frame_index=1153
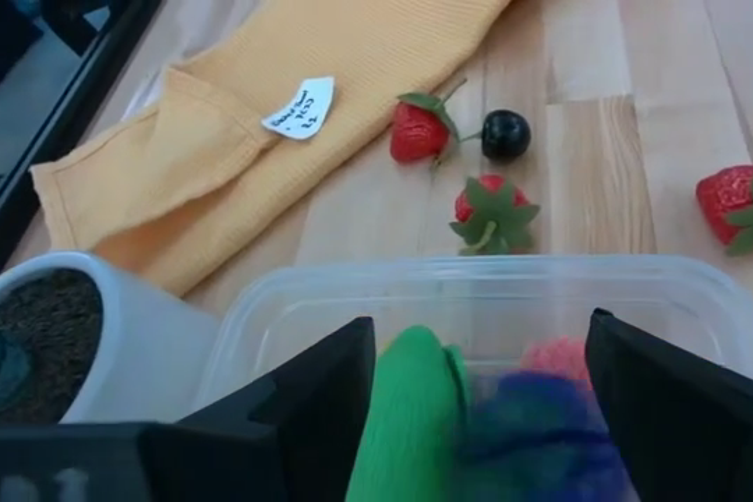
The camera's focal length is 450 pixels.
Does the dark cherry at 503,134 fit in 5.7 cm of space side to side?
Yep
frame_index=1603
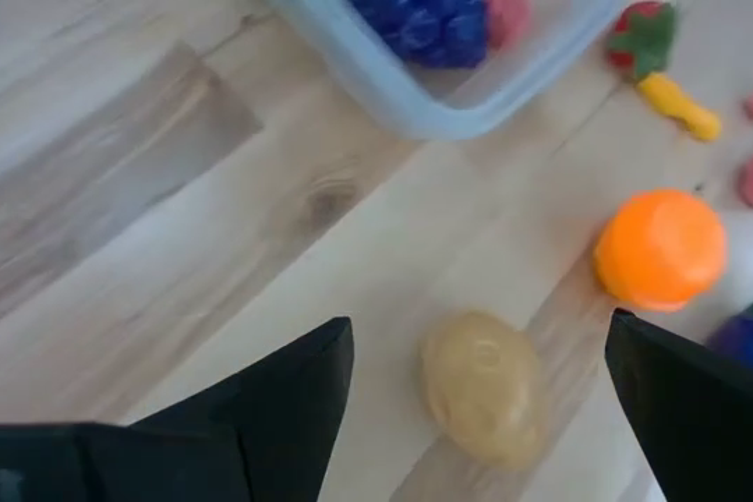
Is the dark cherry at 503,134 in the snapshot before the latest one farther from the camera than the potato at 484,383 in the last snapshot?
Yep
